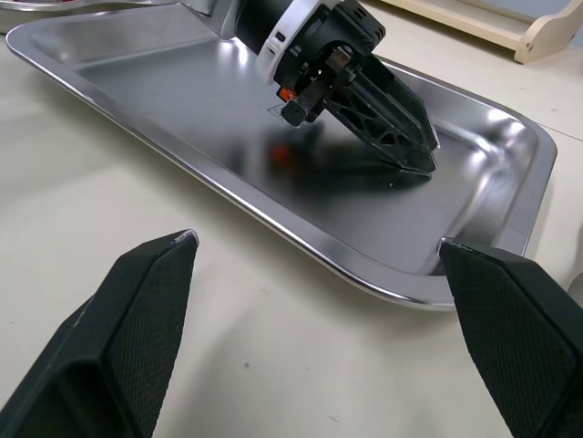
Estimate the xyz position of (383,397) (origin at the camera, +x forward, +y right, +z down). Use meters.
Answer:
(0.113, 0.029, 0.056)

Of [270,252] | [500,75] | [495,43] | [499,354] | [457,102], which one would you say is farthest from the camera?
[495,43]

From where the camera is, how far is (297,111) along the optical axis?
20.3cm

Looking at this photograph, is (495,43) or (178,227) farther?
(495,43)

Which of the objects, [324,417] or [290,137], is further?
[290,137]

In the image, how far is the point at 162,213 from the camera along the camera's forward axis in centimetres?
15.7

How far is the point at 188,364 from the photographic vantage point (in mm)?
112

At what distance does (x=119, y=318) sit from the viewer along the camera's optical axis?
0.060m

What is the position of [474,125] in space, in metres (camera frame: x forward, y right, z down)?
(0.245, 0.127, -0.067)

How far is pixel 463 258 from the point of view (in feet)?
0.299

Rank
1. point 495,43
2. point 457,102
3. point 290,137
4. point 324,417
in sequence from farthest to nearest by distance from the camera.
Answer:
point 495,43 > point 457,102 > point 290,137 > point 324,417

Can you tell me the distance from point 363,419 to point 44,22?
287mm

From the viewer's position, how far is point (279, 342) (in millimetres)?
122

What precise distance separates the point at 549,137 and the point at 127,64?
28.6cm

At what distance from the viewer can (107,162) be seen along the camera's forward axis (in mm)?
176

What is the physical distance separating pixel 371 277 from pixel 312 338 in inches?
1.19

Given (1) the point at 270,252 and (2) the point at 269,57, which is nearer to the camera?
(1) the point at 270,252

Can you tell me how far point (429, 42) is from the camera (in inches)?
16.60

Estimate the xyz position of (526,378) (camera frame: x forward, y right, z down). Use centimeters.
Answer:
(6.6, 4.4, 2.9)

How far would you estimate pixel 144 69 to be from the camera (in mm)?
253

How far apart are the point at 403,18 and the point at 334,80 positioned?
386 millimetres

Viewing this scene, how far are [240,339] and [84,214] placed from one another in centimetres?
8.8

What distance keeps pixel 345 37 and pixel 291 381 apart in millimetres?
157
